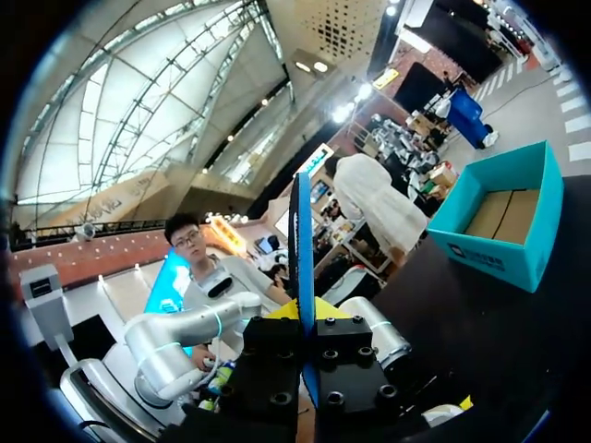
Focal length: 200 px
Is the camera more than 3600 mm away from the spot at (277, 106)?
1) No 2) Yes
2
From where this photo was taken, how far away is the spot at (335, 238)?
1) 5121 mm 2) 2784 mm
2
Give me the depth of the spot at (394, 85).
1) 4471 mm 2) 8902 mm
1
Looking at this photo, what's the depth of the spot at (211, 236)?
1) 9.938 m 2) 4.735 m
2
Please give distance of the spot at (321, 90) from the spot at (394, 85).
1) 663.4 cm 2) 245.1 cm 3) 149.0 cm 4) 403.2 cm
2
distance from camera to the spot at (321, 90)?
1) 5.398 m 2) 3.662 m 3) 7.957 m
1
